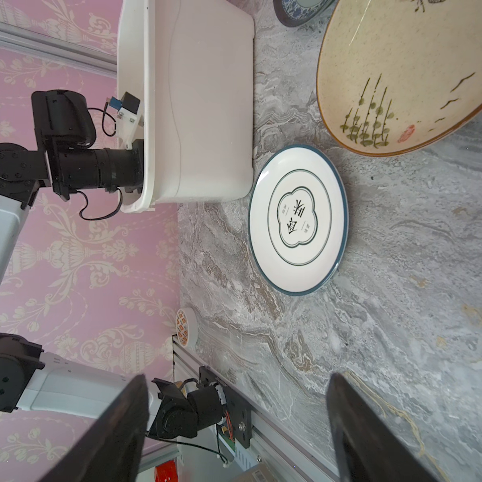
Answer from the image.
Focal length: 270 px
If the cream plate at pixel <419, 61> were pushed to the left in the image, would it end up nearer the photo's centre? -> Yes.
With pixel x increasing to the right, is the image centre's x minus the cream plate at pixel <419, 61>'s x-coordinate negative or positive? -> Negative.
